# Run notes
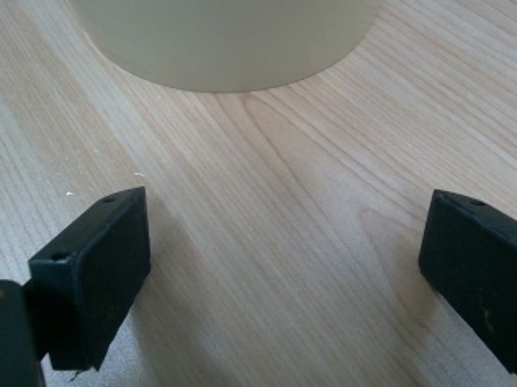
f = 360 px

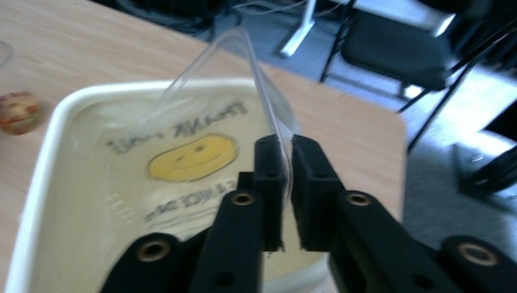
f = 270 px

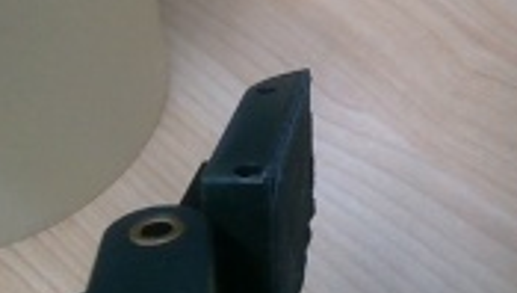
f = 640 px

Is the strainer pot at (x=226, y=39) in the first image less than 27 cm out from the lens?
yep

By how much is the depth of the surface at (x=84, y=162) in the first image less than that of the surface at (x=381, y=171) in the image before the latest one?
24.3 cm

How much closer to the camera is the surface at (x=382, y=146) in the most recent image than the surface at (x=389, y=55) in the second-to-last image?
63.7 cm

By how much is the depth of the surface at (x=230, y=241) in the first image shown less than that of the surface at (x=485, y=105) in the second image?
140.6 cm

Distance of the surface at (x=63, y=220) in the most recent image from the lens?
23.3 cm

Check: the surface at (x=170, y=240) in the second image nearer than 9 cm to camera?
yep

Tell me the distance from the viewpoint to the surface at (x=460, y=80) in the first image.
13.8 cm

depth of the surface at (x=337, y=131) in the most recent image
24.4 cm

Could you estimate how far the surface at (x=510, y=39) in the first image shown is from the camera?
14.9 cm

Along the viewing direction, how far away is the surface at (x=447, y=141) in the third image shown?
23.7 cm

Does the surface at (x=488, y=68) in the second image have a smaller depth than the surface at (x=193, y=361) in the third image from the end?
nope

